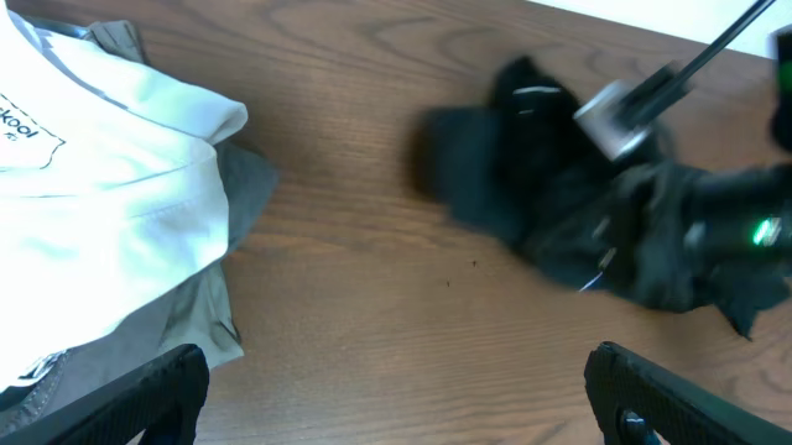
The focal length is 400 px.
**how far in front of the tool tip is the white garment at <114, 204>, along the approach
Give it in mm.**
106 mm.

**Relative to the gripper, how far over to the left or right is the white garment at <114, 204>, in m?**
Left 0.137 m.

